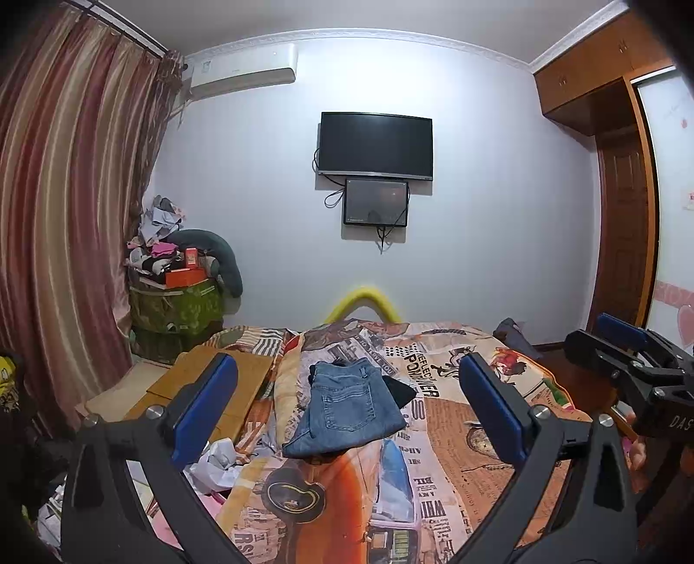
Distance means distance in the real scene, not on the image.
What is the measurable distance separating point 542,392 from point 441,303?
1243mm

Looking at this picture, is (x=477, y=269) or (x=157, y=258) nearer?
(x=157, y=258)

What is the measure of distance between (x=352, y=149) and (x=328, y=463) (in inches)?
63.53

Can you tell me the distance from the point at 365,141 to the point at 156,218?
1508mm

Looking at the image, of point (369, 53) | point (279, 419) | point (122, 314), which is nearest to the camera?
point (279, 419)

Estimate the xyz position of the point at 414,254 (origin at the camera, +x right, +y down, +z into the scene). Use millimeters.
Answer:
(443, -170, 1723)

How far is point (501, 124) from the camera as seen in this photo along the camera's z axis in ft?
4.949

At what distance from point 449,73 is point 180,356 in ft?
7.787

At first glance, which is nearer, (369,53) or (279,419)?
(279,419)

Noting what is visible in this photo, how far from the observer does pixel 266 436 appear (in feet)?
1.818

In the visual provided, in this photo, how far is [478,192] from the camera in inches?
63.99

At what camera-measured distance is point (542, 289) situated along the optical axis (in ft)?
5.770

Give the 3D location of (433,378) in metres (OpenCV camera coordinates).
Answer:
(0.267, 0.308, 0.762)

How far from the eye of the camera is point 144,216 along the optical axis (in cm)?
147.0

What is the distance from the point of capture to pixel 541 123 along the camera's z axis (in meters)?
1.476

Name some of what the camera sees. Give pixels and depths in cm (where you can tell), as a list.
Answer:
- bed (477,416)
- black garment (401,390): 57.4 cm
- television (376,145): 152.5 cm

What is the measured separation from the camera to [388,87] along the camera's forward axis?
1.488 meters

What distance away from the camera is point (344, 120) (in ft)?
4.912
